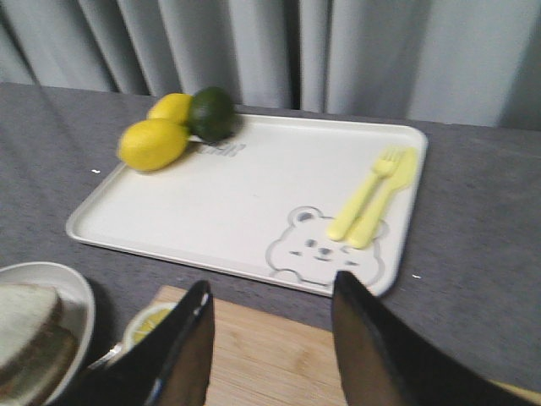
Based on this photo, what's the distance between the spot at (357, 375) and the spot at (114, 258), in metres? About 0.406 m, straight-line.
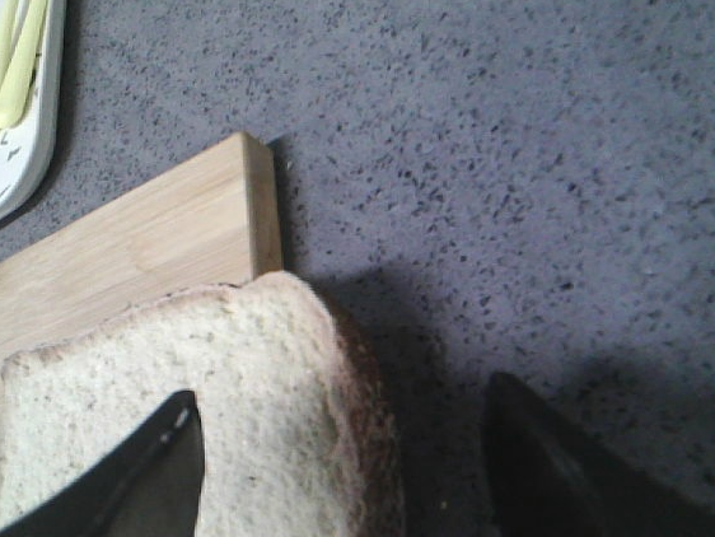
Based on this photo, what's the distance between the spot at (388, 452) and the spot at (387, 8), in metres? About 0.158 m, straight-line.
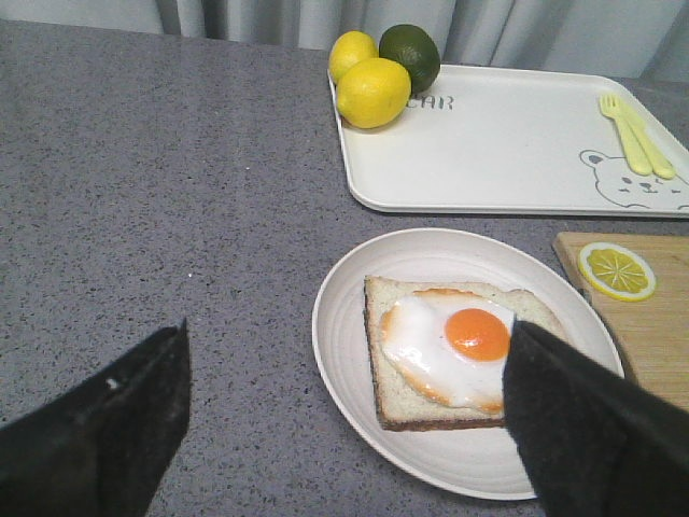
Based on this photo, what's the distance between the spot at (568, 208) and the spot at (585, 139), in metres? About 0.150 m, straight-line.
